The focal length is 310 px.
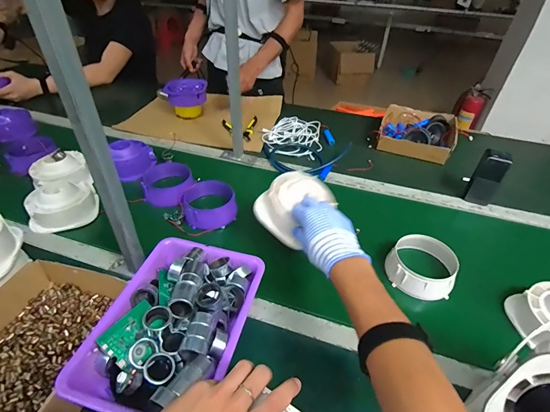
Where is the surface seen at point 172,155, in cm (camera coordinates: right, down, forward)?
(-29.1, -14.4, 88.4)

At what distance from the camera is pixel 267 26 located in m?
1.029

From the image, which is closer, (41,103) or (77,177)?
(77,177)

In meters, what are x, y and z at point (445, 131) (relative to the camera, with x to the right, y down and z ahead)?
(0.526, -0.228, 0.962)

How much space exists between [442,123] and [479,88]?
5.172ft

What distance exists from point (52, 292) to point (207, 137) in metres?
0.720

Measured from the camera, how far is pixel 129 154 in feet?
2.664

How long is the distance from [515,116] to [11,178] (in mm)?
2579

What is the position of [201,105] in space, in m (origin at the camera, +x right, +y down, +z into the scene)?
(-0.251, -0.342, 1.067)

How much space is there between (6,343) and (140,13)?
132.5cm

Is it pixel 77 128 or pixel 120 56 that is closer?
pixel 77 128

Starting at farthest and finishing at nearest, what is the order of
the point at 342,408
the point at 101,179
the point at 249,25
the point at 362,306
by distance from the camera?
1. the point at 249,25
2. the point at 101,179
3. the point at 342,408
4. the point at 362,306

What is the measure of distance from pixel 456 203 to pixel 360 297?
1.833 ft

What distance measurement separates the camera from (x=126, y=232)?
1.738ft

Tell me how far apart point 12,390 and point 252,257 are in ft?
1.222

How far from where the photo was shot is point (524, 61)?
186.2cm

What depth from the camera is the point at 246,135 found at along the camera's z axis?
3.180 feet

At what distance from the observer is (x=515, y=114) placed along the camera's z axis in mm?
2002

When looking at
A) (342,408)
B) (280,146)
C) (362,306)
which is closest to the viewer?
(362,306)

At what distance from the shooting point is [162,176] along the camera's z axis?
807 mm

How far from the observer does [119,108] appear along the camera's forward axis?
1.347 meters

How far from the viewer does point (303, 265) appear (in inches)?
29.76

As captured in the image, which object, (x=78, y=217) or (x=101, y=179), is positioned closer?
(x=101, y=179)
